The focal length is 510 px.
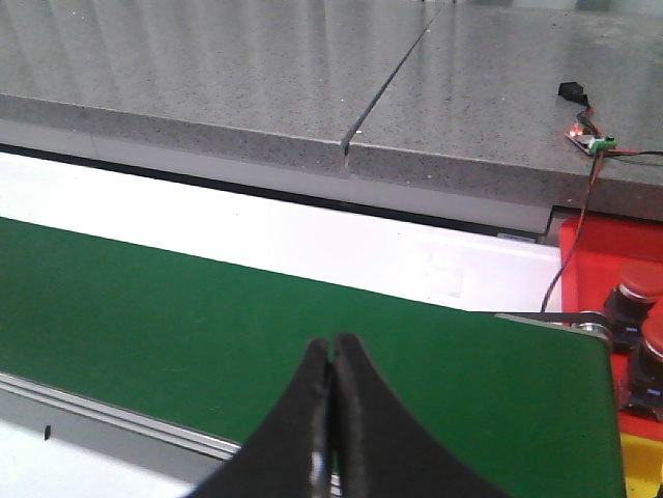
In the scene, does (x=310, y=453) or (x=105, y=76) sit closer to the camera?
(x=310, y=453)

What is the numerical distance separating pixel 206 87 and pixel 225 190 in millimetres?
141

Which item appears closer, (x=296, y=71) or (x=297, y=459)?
(x=297, y=459)

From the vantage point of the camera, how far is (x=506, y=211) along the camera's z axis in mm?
556

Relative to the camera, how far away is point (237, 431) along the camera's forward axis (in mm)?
311

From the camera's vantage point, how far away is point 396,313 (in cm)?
38.1

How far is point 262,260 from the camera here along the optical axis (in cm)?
55.0

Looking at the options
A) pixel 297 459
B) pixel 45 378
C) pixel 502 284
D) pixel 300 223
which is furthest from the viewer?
pixel 300 223

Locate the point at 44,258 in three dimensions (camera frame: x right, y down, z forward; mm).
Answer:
(-249, 19, 451)

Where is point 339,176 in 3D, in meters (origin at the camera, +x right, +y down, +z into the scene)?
(0.013, -0.069, 0.584)

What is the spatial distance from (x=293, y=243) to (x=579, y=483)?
0.365m

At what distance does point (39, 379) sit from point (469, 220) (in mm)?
439

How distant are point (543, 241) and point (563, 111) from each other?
0.516ft

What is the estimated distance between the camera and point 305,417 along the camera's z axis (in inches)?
3.12

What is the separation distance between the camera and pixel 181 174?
2.227 feet

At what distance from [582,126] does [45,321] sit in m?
0.534

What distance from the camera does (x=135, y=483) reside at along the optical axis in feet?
1.184

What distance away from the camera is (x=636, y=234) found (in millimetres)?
513

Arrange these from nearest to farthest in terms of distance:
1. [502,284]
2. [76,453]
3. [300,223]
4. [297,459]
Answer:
[297,459]
[76,453]
[502,284]
[300,223]

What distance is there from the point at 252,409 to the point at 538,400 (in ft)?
0.586

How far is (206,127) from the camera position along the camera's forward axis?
0.599 meters

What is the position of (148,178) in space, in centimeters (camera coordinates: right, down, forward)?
(-24.2, -7.8, 69.0)

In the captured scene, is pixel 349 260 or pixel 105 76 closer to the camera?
pixel 349 260
